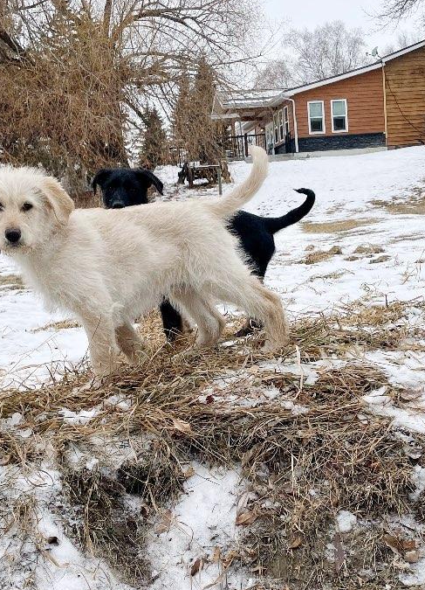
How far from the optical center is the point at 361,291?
5911mm

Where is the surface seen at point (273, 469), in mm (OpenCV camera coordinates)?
(274, 791, 2644)

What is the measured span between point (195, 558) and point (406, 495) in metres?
0.92

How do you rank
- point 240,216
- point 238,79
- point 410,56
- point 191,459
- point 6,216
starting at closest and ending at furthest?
point 191,459, point 6,216, point 240,216, point 238,79, point 410,56

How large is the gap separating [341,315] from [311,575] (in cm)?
261

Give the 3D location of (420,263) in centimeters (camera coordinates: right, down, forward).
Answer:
(232, -35, 662)

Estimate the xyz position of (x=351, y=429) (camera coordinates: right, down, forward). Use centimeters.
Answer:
(64, 63, 275)

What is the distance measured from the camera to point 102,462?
2601 millimetres

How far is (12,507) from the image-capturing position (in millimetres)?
2366

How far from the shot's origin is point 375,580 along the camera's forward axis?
2176mm

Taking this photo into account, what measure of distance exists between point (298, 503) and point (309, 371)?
969 mm

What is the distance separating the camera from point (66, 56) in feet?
60.8

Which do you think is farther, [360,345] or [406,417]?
[360,345]

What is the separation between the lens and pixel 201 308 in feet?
14.3

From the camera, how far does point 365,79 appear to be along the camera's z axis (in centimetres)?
3320

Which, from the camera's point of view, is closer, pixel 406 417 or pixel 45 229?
pixel 406 417

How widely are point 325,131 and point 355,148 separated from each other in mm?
1956

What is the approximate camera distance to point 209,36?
2212cm

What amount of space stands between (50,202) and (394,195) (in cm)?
1931

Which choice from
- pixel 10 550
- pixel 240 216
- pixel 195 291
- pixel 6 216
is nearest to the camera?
pixel 10 550

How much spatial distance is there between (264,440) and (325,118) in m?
33.4

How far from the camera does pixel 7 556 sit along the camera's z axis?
2.20m

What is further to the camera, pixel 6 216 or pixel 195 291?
pixel 195 291
